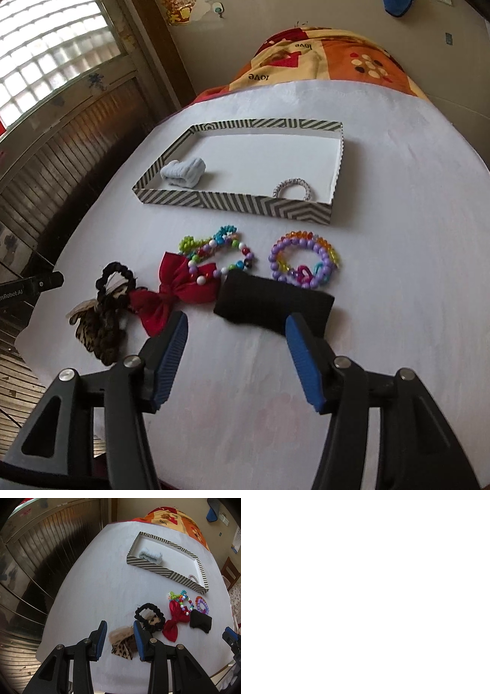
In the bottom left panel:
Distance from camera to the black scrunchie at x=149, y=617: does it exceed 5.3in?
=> Yes.
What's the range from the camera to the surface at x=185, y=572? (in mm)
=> 299mm.
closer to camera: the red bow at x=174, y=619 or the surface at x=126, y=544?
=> The red bow at x=174, y=619.
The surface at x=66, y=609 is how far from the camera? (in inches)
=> 8.4in.
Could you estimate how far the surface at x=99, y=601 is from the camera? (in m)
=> 0.228m.
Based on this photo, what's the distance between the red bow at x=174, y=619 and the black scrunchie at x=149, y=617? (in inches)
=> 2.8in.
